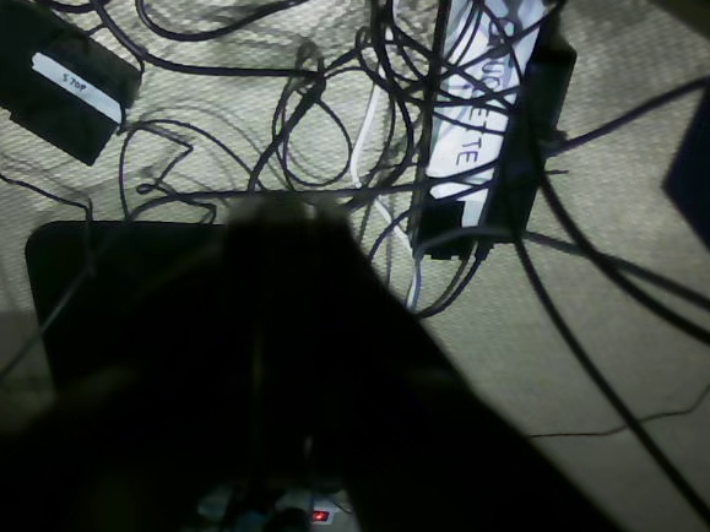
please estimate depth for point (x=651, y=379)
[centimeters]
98.0 cm.

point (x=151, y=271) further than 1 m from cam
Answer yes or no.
No.

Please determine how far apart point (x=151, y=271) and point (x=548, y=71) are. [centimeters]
44.4 cm.

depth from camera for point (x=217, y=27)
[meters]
0.600 m.

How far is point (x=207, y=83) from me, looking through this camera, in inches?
24.8 in.

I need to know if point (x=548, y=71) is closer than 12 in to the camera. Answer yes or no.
No.

